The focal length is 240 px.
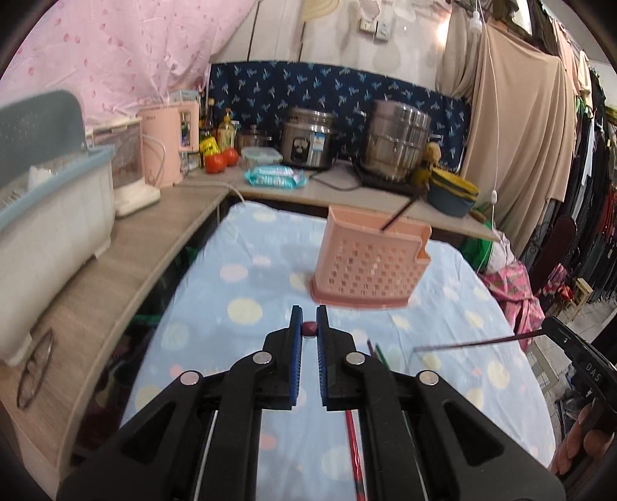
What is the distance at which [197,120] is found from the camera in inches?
21.32

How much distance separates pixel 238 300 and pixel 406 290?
28.3 cm

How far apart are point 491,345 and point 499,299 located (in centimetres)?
69.4

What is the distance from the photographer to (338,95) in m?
1.004

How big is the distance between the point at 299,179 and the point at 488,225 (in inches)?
34.71

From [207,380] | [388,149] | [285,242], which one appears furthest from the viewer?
[388,149]

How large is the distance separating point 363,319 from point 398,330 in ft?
0.207

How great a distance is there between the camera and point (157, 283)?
13.44 inches

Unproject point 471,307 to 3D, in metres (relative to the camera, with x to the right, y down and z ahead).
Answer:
(0.360, 0.127, 0.425)

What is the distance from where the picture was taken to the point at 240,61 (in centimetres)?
90.3

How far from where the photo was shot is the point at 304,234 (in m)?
0.550

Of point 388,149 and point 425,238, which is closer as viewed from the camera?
point 425,238

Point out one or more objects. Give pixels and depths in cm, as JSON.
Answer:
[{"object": "pink utensil holder", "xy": [372, 262], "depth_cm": 33.9}]

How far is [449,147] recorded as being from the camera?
102.1cm

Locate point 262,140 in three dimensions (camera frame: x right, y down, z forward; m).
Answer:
(-0.226, -0.521, 1.035)

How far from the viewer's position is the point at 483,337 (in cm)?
35.1

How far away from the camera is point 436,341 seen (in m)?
0.339

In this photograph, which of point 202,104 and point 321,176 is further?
point 202,104
